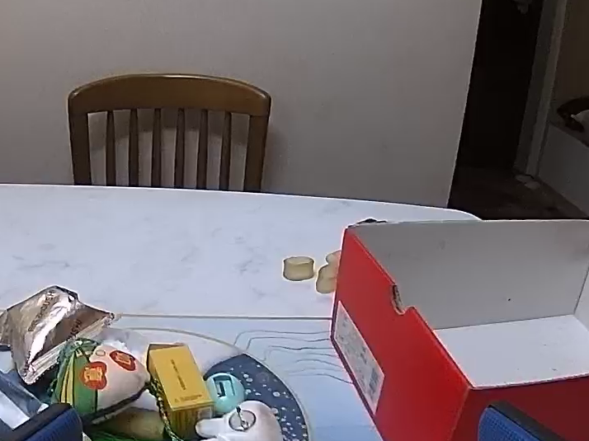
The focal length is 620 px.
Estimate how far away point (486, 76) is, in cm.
312.9
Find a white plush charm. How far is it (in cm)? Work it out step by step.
Position in the image: (248, 434)
Opposite edges: (198, 433), (281, 433)
Size in the image = 281 - 198 = 83 px
True size ~ 5.6 cm
Distance from the camera = focal length * true size / size in the image = 620 * 5.6 / 83 = 41.8 cm
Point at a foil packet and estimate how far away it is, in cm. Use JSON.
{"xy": [38, 311], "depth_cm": 45.4}
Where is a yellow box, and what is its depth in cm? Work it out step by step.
Position in the image: (185, 397)
Opposite edges: (158, 396), (204, 379)
Size in the image = sqrt((204 - 158)**2 + (396 - 379)**2) = 49 px
True size ~ 3.4 cm
Distance from the camera = focal length * true size / size in the image = 620 * 3.4 / 49 = 43.0 cm
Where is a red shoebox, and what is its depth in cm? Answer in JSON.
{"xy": [450, 316], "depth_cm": 59.2}
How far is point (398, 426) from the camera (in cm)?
39.9
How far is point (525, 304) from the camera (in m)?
0.608
